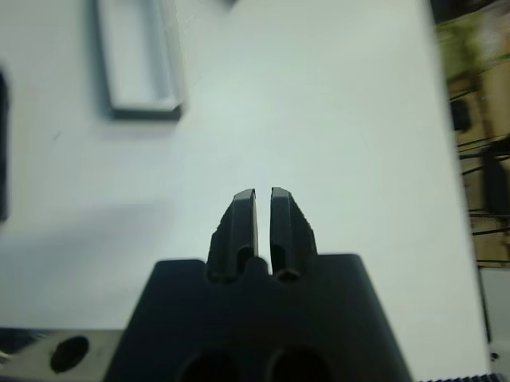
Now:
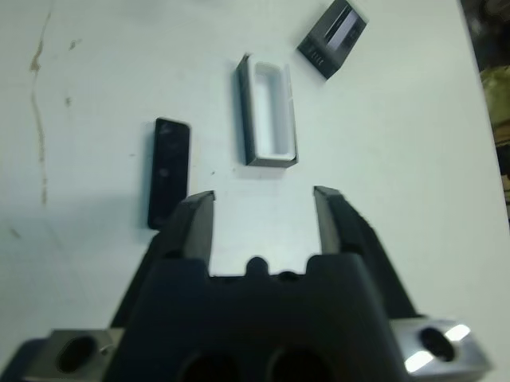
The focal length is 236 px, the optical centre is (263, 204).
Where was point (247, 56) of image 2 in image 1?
out of view
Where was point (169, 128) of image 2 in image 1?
out of view
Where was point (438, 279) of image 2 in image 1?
[381, 235]
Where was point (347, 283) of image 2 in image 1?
on the gripper
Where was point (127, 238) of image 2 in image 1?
out of view
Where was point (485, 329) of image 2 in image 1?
[438, 279]
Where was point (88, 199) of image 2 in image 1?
out of view
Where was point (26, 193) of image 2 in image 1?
out of view
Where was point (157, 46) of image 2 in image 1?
out of view
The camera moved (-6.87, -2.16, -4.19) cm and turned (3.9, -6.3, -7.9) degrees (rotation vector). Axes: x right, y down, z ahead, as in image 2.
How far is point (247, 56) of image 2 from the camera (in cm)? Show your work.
Match in image 1: out of view, so can't triangulate
Depth by eye ≈ 22.4 cm
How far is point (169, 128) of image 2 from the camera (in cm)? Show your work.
Match in image 1: out of view, so can't triangulate
Depth by eye ≈ 18.6 cm
